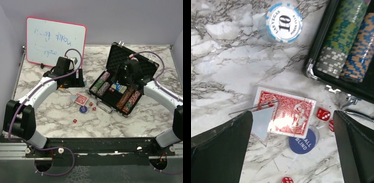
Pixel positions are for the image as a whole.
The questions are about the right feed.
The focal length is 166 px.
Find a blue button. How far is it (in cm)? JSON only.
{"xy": [303, 142], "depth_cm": 28.3}
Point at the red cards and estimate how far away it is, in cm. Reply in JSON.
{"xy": [294, 108], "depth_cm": 24.8}
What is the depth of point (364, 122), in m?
0.338
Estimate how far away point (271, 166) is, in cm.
28.7
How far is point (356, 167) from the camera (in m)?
0.091
